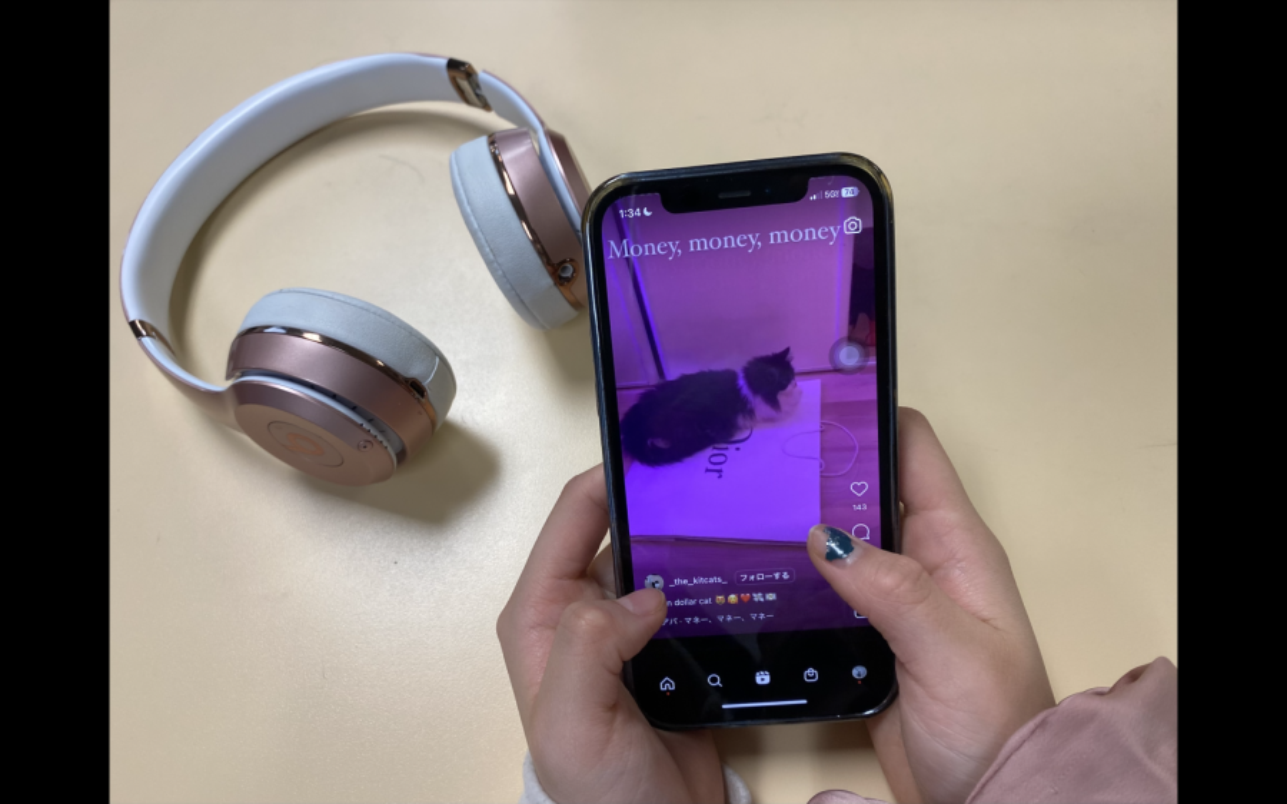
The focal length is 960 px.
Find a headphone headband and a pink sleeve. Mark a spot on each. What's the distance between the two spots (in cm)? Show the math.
Headphone headband: at (270, 139), depth ≈ 33.8 cm
Pink sleeve: at (1094, 746), depth ≈ 23.7 cm
Offset across the image ≈ 30.2 cm
Depth offset = 33.8 - 23.7 = 10.1 cm
Total distance = √(offset across the image² + depth offset²) = √(30.2² + 10.1²) = 31.8 cm
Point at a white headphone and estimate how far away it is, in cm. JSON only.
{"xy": [339, 341], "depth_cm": 27.6}
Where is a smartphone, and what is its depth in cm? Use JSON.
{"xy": [745, 428], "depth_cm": 27.4}
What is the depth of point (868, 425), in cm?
27.2
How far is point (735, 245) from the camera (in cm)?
26.5
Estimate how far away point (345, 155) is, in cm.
35.6
